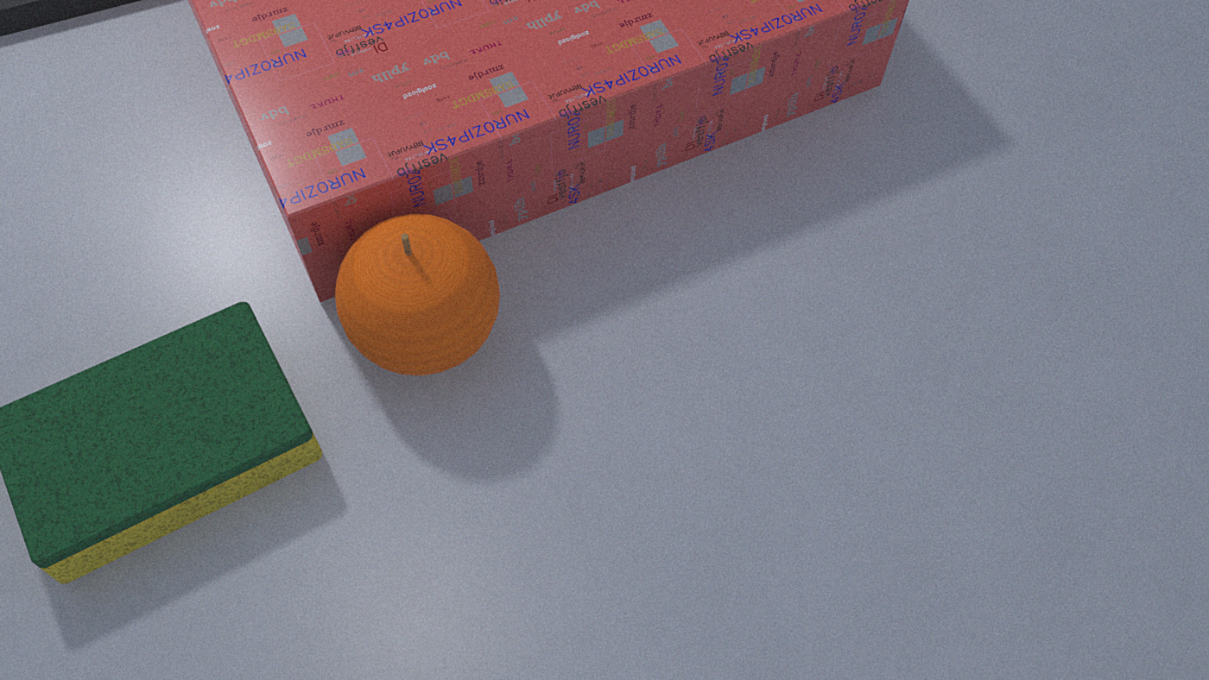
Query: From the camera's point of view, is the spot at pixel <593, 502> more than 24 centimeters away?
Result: Yes.
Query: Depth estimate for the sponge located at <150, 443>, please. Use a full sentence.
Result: Along the camera's viewing axis, the sponge located at <150, 443> is 38.8 centimeters out.
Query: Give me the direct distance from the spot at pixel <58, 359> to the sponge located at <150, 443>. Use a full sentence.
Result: The actual distance between the spot at pixel <58, 359> and the sponge located at <150, 443> is close to 7.5 centimeters.
